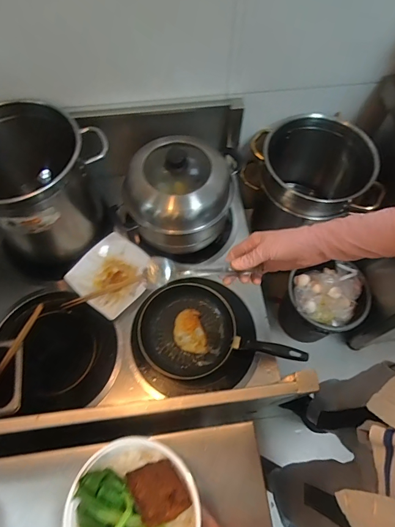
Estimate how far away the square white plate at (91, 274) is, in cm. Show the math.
Edge pixels: (87, 303), (142, 249)
True size ≈ 21.1 cm
Apparent size = √((142 − 87)² + (303 − 249)²) = 77 px
Focal length ≈ 350 px
Distance from the camera = focal length × true size ÷ apparent size = 350 × 21.1 ÷ 77 = 95.9 cm
